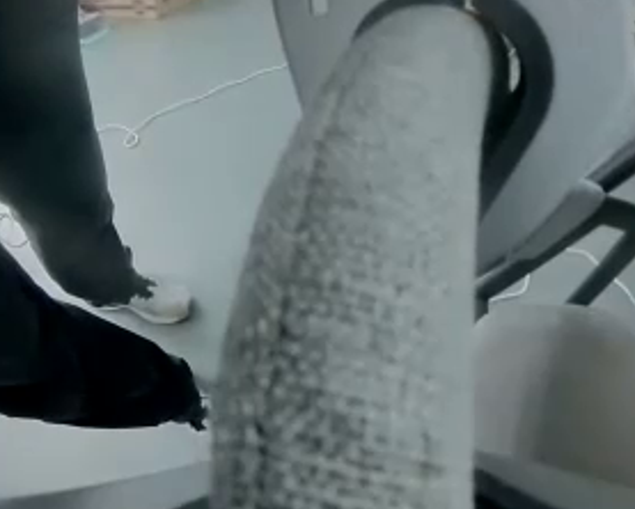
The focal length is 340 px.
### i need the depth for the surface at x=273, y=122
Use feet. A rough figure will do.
4 ft.

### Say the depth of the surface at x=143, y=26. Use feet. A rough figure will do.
6 ft.

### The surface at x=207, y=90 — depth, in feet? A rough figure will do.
5 ft.

